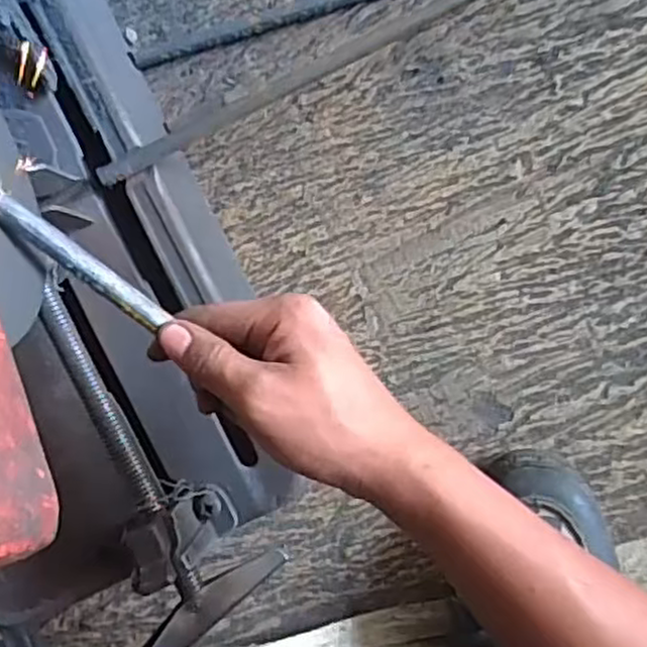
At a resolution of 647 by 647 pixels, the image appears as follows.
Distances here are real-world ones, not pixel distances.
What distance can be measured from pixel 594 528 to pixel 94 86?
1.382 feet

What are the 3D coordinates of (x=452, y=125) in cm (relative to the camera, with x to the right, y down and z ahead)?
(8.7, -13.3, 50.8)

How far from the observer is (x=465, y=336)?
20.24 inches

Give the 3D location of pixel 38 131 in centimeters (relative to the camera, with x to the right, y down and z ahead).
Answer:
(-18.1, -12.2, 46.0)

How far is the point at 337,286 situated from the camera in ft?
1.708

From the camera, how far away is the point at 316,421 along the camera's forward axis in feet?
0.992

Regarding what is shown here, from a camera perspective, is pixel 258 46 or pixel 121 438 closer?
pixel 121 438

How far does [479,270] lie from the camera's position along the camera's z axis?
1.680 ft

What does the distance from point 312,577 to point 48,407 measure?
8.89 inches

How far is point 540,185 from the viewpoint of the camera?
0.505m

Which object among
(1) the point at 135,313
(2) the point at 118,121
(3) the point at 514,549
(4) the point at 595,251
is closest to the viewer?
(3) the point at 514,549

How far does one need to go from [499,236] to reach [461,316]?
0.059m

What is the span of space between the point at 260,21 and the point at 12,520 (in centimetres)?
41.8

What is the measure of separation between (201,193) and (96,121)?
0.089 meters

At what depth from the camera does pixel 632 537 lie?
510mm

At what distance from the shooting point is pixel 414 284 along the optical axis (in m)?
0.515

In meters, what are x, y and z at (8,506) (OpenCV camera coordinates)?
(-0.085, 0.049, 0.191)

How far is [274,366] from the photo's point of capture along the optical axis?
1.012 ft

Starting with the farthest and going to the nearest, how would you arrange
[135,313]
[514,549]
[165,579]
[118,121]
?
1. [118,121]
2. [165,579]
3. [135,313]
4. [514,549]

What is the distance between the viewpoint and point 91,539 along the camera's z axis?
0.479 meters

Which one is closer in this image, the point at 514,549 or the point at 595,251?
the point at 514,549

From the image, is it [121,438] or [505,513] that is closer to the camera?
[505,513]

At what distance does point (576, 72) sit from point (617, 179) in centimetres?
7.5
